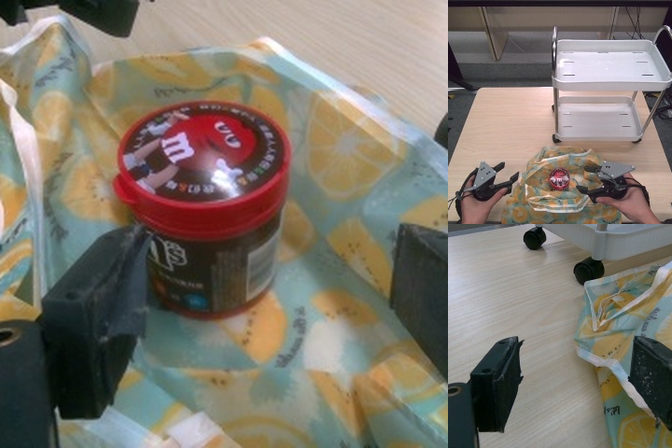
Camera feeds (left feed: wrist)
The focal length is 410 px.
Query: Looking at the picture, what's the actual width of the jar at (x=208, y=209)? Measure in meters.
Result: 0.059
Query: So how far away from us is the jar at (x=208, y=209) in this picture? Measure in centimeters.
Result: 13.3
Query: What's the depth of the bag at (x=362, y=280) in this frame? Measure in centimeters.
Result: 18.4
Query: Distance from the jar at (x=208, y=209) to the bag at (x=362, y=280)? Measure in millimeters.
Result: 90
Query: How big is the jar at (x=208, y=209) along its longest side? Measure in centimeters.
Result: 8.9
